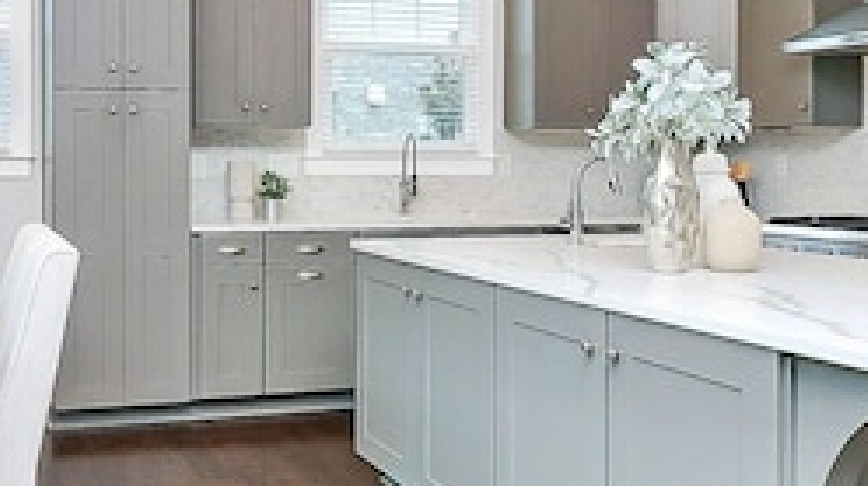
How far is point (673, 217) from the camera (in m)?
2.850
